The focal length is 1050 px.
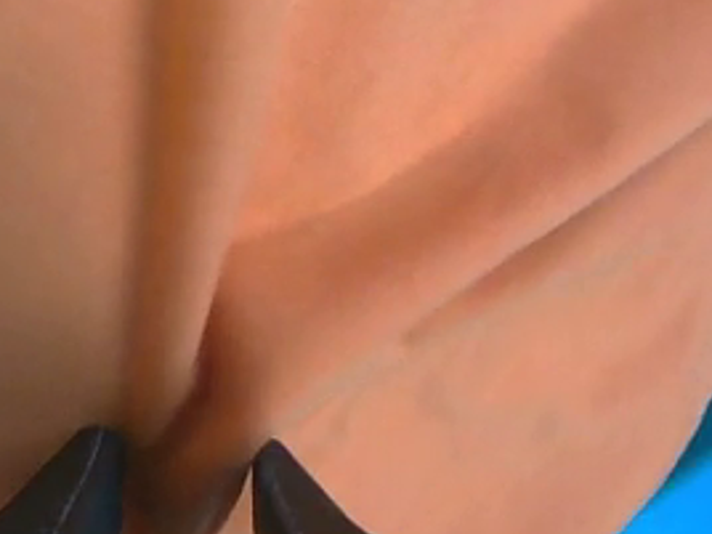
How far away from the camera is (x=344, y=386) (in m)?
0.16

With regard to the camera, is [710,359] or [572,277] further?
[710,359]

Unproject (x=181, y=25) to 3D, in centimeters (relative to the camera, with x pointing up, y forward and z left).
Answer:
(2.5, 11.0, 1.8)

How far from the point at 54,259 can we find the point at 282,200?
3.3 centimetres

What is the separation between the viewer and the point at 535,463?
22.1 centimetres

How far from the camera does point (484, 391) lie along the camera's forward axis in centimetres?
19.1

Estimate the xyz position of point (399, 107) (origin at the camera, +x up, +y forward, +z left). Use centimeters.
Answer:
(2.1, 13.9, -0.5)

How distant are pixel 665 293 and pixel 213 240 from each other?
0.11 m

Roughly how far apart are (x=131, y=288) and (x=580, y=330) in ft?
0.32

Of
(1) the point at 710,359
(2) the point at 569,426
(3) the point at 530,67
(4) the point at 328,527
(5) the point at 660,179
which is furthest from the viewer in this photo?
(1) the point at 710,359

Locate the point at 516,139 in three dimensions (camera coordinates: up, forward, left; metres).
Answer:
(0.018, 0.155, -0.022)

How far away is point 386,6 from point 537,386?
96 mm

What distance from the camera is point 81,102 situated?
0.356ft

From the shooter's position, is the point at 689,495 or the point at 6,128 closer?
the point at 6,128

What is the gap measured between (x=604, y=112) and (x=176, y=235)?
7.0cm

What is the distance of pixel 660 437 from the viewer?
25.2 centimetres

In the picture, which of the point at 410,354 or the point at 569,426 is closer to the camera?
the point at 410,354

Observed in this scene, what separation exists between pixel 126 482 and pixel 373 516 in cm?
5.9

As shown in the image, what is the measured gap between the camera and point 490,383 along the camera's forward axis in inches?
7.51

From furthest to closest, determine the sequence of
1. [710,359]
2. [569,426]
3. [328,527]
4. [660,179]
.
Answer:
[710,359], [569,426], [660,179], [328,527]

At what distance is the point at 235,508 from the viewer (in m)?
0.17

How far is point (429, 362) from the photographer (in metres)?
0.18

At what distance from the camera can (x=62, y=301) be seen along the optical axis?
0.12 metres
